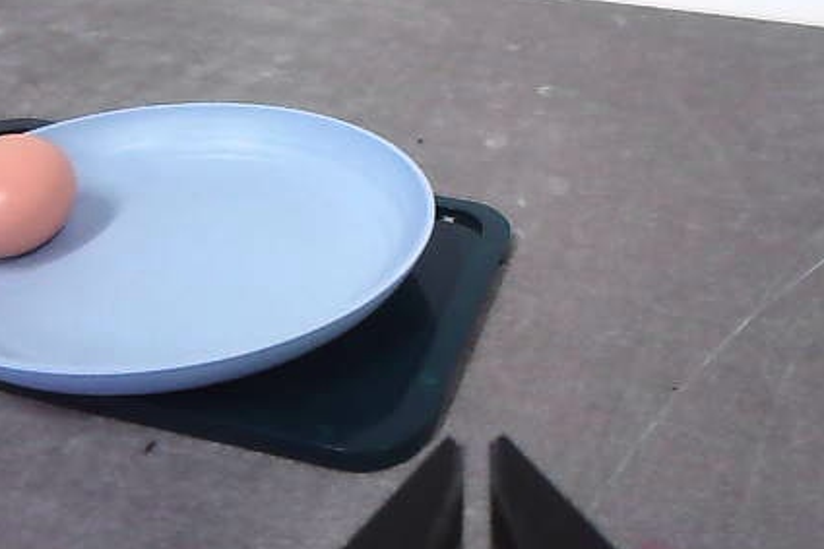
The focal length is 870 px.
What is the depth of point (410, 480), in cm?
10.9
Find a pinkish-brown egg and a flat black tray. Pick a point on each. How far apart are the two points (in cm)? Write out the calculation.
Pinkish-brown egg: pixel (8, 193), depth ≈ 32.5 cm
Flat black tray: pixel (359, 390), depth ≈ 29.7 cm
Difference across the image ≈ 14.9 cm
Depth difference = 32.5 - 29.7 = 2.8 cm
Straight-line distance = √(difference across the image² + depth difference²) = √(14.9² + 2.8²) = 15.2 cm
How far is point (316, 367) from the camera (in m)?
0.30
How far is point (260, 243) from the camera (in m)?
0.36
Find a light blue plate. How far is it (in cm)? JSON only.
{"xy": [223, 255], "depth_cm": 35.3}
